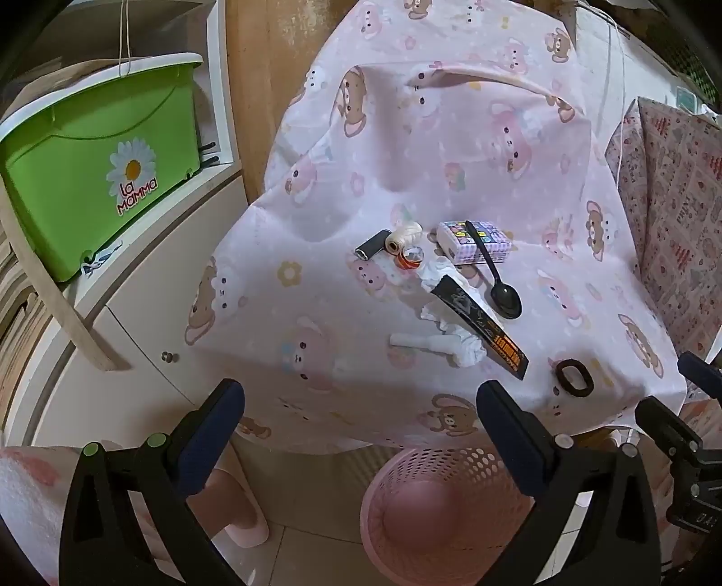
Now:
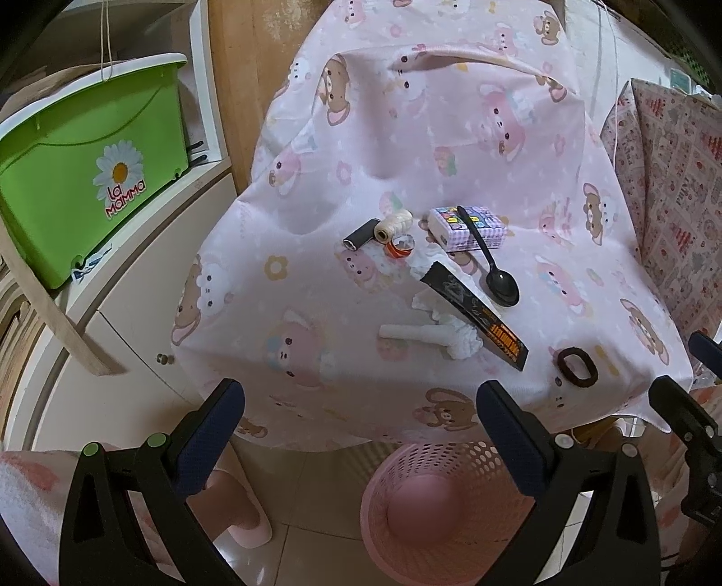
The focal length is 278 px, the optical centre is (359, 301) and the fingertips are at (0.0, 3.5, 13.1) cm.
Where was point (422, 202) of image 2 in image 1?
[431, 215]
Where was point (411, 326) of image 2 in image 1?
[419, 335]
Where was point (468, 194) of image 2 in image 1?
[474, 208]
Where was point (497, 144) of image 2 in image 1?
[506, 162]
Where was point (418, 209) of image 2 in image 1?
[428, 222]
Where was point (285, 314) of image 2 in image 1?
[299, 320]
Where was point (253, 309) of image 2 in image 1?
[267, 313]
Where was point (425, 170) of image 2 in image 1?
[435, 184]
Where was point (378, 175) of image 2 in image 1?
[390, 187]
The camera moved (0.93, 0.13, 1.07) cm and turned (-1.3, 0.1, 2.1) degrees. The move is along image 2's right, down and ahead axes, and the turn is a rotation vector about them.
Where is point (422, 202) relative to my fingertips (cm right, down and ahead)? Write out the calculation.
Same point in image 1: (431, 215)
Lens distortion: small
Without the rotation = (431, 215) rotated by (1.3, -0.1, -2.1) degrees = (428, 205)
Disparity in x = 428 - 422 = 6 px, too small to triangulate
Depth ≈ 29.6 cm
Right of the camera ≈ 7.2 cm
Down from the camera ≈ -11.2 cm
Offset = (right, down, depth) - fingertips = (7.2, -11.2, 29.6) - (0.0, 3.5, 13.1) = (7.2, -14.7, 16.5) cm
Between the fingers? no
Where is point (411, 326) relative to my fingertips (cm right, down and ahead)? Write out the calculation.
Same point in image 1: (419, 335)
Lens distortion: small
Without the rotation = (419, 335) rotated by (1.3, -0.1, -2.1) degrees = (419, 326)
Disparity in x = 419 - 411 = 8 px, too small to triangulate
Depth ≈ 20.4 cm
Right of the camera = (x - centre x) · depth / focal length = (411 - 359) · 20.4 / 278 = 3.8 cm
Down from the camera = (y - centre y) · depth / focal length = (326 - 301) · 20.4 / 278 = 1.8 cm
Offset = (right, down, depth) - fingertips = (3.8, 1.8, 20.4) - (0.0, 3.5, 13.1) = (3.8, -1.7, 7.3) cm
Between the fingers? no
